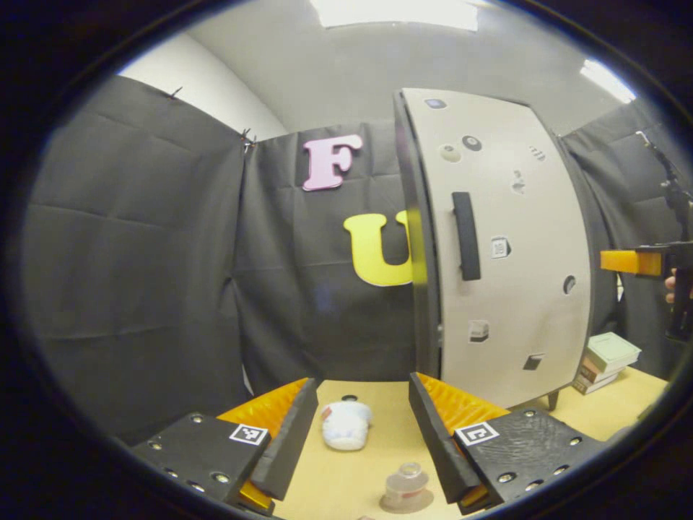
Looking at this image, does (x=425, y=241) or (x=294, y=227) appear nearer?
(x=425, y=241)

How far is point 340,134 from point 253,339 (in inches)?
49.49

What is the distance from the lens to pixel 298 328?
964 mm

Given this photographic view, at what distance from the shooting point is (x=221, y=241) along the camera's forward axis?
959 mm

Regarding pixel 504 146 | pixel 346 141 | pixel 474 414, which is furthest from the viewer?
pixel 346 141

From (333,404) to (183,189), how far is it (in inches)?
41.08

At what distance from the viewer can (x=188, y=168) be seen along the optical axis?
0.761 m

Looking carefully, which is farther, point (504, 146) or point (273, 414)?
point (504, 146)

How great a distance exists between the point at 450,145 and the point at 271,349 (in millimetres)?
1101

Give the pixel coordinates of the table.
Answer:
(364, 477)

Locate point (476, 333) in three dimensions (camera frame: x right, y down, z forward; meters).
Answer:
(0.217, 0.141, 0.327)

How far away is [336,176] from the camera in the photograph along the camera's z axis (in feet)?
3.369

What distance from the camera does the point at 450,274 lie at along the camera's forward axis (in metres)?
0.347

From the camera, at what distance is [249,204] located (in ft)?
3.446

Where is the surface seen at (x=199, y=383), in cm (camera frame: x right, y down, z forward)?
(-60.0, 54.8, 65.7)

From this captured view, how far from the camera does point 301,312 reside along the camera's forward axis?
0.965 metres

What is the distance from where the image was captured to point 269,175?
1.082 meters

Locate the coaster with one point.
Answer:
[418,507]

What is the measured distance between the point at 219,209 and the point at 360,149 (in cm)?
76.8
